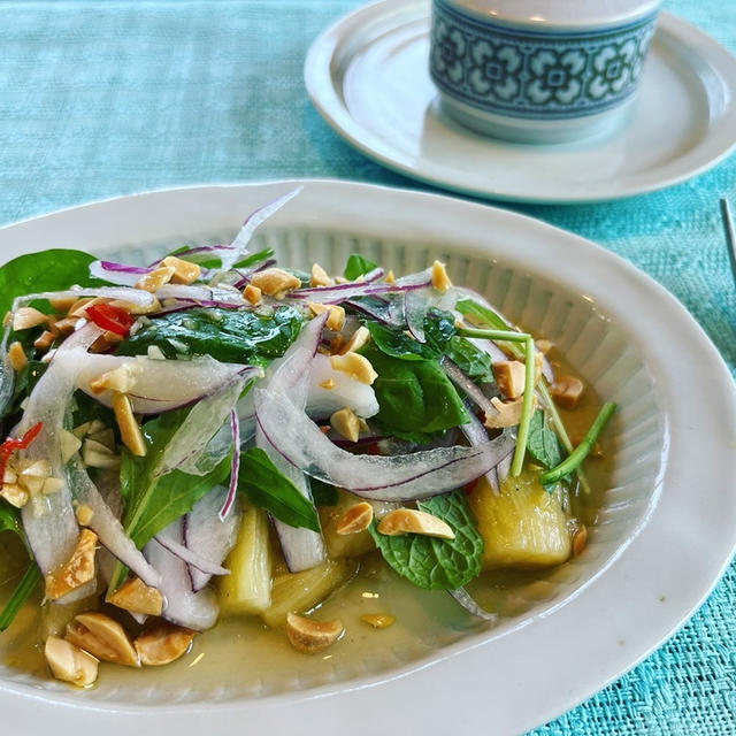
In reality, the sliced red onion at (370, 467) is 0.8 cm wide.
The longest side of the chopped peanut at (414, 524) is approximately 1.6 cm.
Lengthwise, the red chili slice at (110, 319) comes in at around 1.1 cm.
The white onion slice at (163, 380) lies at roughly 26.8 cm from the camera.
